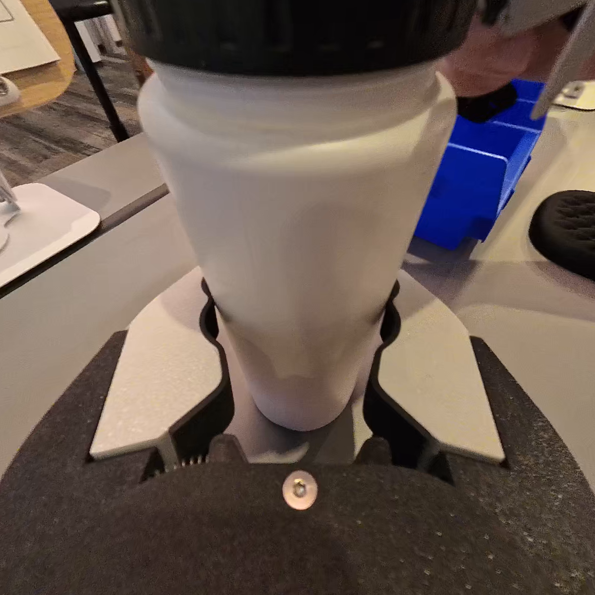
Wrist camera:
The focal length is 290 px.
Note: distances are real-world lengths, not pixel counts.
> What is the direct line distance between the point at (95, 27) and the point at (471, 80)?
~4.935 m
> Q: distance between the point at (64, 144) and the point at (378, 65)?
~2.768 m
> How far back from the lens is the point at (428, 288)?
~0.258 m
> From the camera, how far is the point at (64, 144)?
~2.018 m
> Depth to the point at (78, 567), please.
~0.043 m
